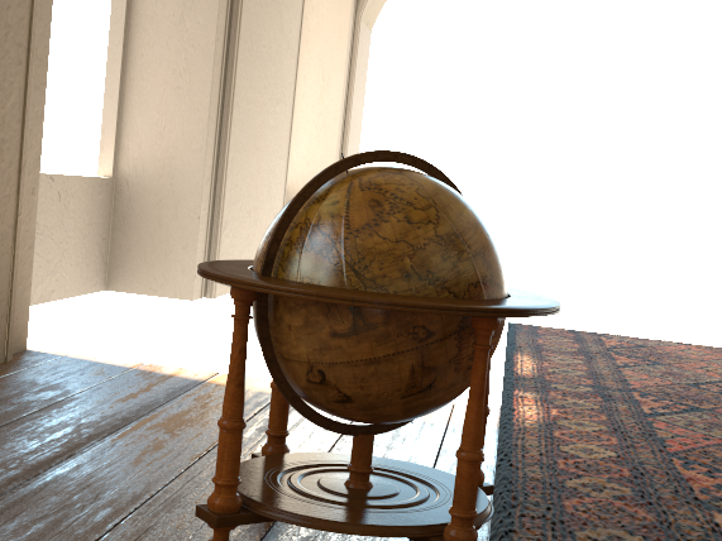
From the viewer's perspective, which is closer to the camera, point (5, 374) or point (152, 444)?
point (152, 444)

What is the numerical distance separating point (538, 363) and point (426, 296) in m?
5.84

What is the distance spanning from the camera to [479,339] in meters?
3.52

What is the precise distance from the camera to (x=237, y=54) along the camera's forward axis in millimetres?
11599

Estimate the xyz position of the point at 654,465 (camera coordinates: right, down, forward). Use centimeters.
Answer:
(154, 102, 580)

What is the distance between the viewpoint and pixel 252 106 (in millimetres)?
12493

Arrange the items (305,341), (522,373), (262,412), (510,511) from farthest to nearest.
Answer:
1. (522,373)
2. (262,412)
3. (510,511)
4. (305,341)

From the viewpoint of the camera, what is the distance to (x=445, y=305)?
337 cm

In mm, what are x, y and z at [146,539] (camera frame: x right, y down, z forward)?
(-757, 947, 3951)

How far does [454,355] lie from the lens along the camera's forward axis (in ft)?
11.9

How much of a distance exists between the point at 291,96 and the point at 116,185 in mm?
3732

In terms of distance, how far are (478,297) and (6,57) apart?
13.3ft

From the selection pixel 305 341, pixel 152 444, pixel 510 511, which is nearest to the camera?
pixel 305 341

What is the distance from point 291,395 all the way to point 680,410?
15.0 ft

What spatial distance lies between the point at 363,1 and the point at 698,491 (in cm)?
1497

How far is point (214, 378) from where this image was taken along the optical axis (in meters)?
7.16

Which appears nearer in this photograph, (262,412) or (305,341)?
(305,341)

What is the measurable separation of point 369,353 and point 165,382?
3.55 metres

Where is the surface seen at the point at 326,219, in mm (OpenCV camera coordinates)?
(-110, -165, 3638)

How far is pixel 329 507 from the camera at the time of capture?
371 cm

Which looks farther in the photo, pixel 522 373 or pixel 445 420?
pixel 522 373

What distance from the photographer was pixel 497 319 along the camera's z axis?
3.51 metres

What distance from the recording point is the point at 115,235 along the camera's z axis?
11387mm
